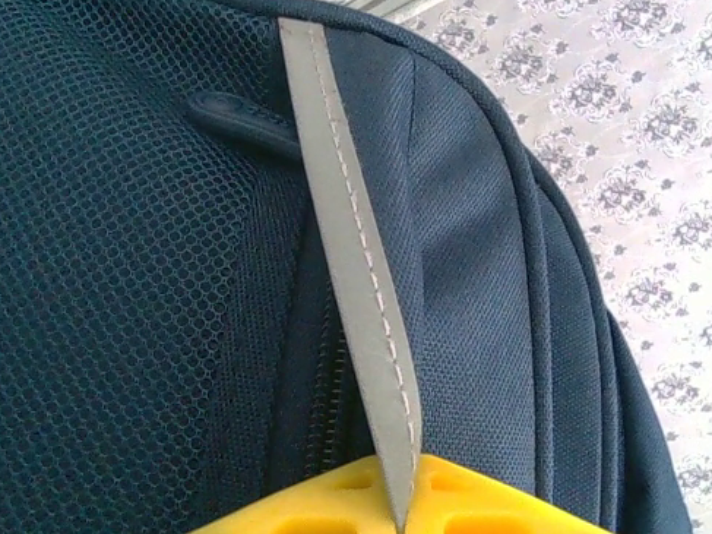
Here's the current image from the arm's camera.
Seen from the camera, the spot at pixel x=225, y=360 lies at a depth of 10.7 cm.
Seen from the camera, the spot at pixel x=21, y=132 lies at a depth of 11.7 cm.
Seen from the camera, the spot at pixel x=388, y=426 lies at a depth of 7.6 cm.
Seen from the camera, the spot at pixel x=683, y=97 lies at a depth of 55.5 cm.
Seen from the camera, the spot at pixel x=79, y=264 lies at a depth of 11.0 cm.
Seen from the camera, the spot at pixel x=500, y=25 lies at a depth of 63.9 cm.
